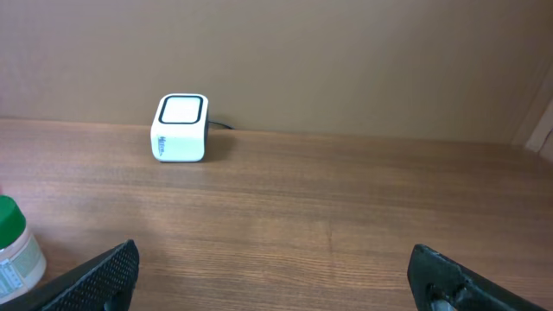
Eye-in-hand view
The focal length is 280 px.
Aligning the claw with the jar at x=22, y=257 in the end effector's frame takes 215 mm left and 108 mm down.
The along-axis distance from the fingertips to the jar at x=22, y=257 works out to 106 mm.
